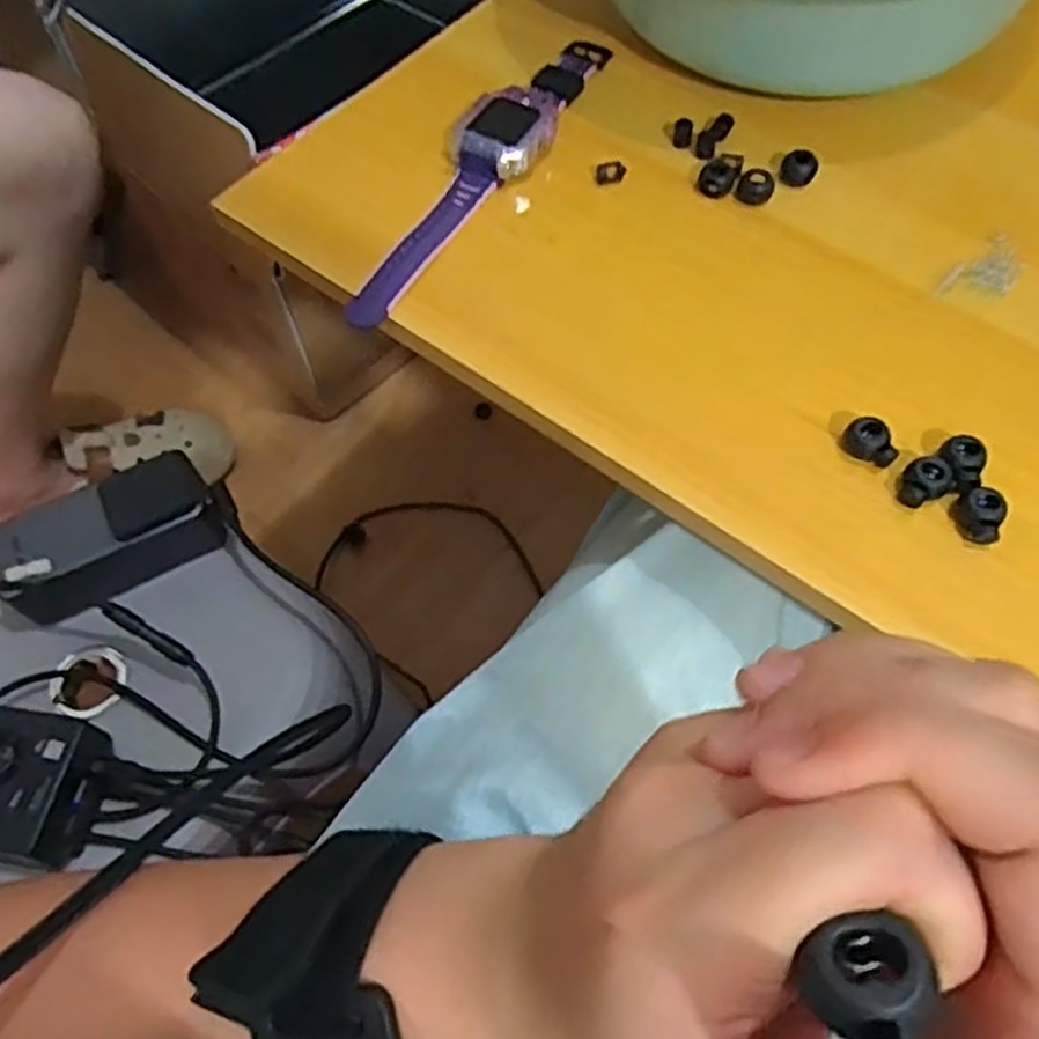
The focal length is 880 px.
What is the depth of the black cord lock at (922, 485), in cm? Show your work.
Endpoints: (896, 482), (955, 482)
Actual size ≈ 2.3 cm
Size in pixels = 955 − 896 = 59 px
Depth = focal length × actual size / size in pixels = 880 × 2.3 / 59 = 34.3 cm
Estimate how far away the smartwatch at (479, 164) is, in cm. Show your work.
Endpoints: (604, 47), (344, 315)
Actual size ≈ 19.1 cm
Size in pixels = √((604 − 344)² + (315 − 47)²) = 373 px
Depth = focal length × actual size / size in pixels = 880 × 19.1 / 373 = 45.1 cm
